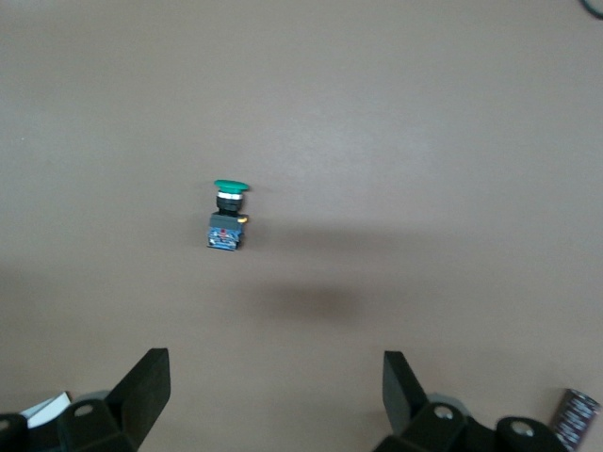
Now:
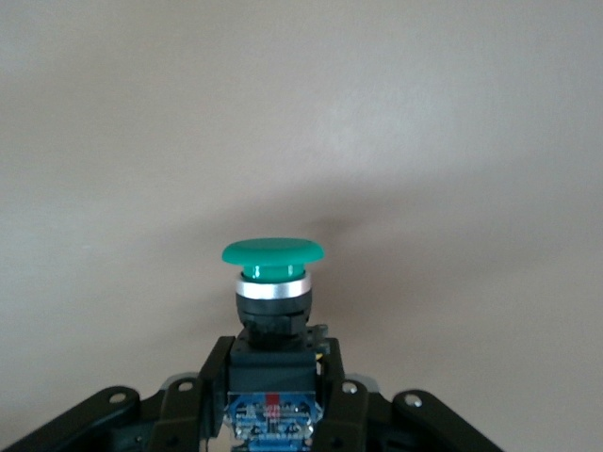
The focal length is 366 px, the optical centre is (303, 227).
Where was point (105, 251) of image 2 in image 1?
[29, 146]
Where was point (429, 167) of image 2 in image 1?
[253, 171]
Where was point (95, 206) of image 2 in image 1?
[34, 113]
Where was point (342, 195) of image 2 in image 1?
[196, 168]
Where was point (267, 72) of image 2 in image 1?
[176, 73]
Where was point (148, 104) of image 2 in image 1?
[95, 62]
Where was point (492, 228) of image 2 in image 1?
[279, 223]
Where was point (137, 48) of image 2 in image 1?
[100, 24]
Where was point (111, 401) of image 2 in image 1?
on the gripper
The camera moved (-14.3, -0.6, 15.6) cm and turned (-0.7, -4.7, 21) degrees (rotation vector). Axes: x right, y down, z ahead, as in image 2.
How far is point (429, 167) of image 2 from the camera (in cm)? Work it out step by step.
Same point in image 1: (253, 171)
Lens distortion: small
Without the rotation = (253, 171) rotated by (0.7, 4.7, -21) degrees = (265, 183)
Shift in x = 265 - 429 = -164 px
Pixels from centre = 265 - 303 = -38 px
Depth = (focal length · move right - pixels from centre · move ahead) / shift = (366 · (-14.3) - (-38) · 15.6) / (-164) = (-5233.8 - (-592.8)) / (-164) = -4641 / (-164) = 28.3 cm
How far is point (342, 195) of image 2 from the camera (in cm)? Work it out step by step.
Same point in image 1: (196, 168)
Lens distortion: small
Without the rotation = (196, 168) rotated by (0.7, 4.7, -21) degrees = (213, 201)
Shift in x = 213 - 342 = -129 px
Pixels from centre = 213 - 303 = -90 px
Depth = (focal length · move right - pixels from centre · move ahead) / shift = (366 · (-14.3) - (-90) · 15.6) / (-129) = (-5233.8 - (-1404)) / (-129) = -3829.8 / (-129) = 29.7 cm
